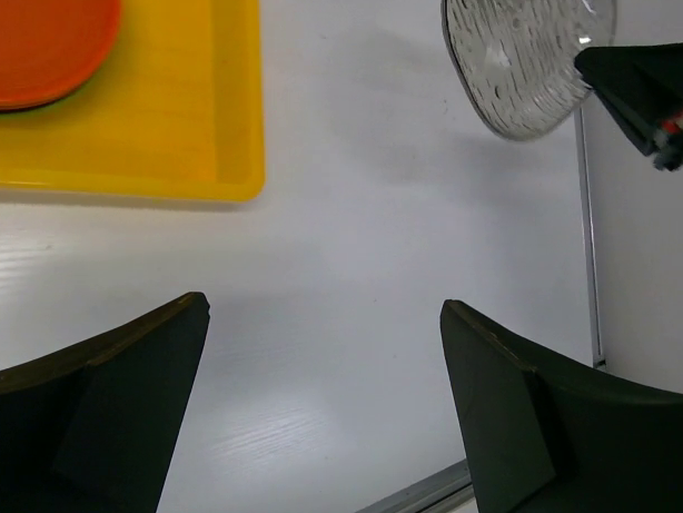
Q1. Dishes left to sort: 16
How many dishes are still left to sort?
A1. 16 dishes

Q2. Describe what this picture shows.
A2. A gripper's dark jaws are over a white table with a yellow tray holding an orange round dish, while another dark gripper at the upper right is by a clear, textured dish.

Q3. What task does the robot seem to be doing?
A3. Handling dishes on a table

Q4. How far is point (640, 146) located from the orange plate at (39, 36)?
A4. 399 millimetres.

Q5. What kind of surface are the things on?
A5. They are on a smooth white tabletop.

